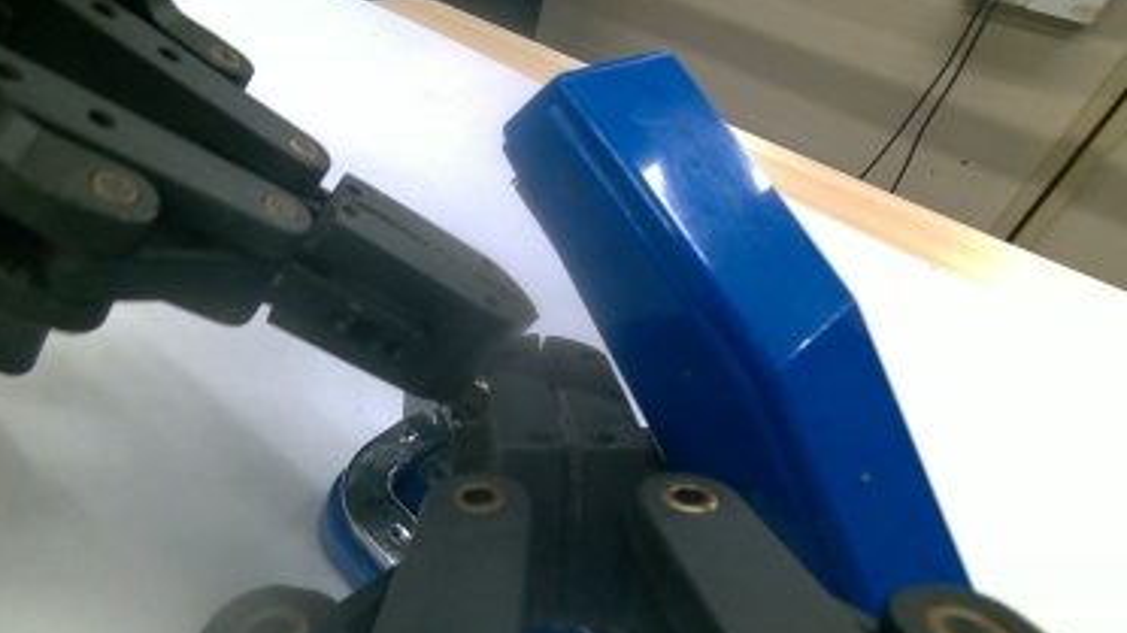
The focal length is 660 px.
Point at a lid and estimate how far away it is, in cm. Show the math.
Location: (725, 292)
Edge pixels: (637, 399), (845, 285)
Size in the image = √((845 − 637)² + (399 − 285)²) = 237 px
Actual size ≈ 2.5 cm
Depth = focal length × actual size / size in the image = 660 × 2.5 / 237 = 7.0 cm
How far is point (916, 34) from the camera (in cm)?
106.0
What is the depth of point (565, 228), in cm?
7.7
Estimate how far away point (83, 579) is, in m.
0.124
